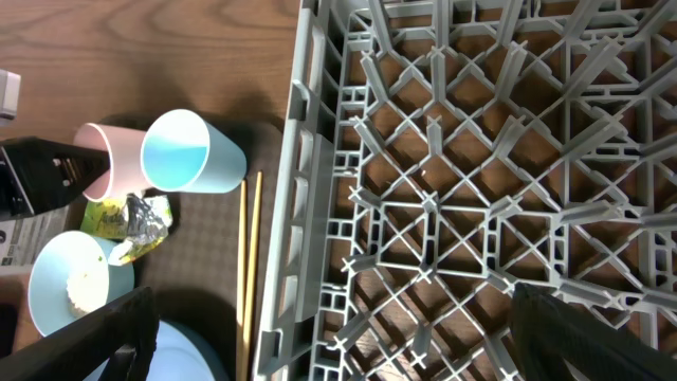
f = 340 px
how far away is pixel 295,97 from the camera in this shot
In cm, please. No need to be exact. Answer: Around 27 cm.
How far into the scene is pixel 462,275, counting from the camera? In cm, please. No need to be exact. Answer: Around 29 cm.
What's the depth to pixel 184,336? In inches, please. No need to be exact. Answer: Around 13 in.
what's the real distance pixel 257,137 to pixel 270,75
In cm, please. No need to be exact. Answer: Around 8 cm.
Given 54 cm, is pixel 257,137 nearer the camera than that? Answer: Yes.
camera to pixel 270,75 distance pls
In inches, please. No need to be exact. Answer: Around 16 in.
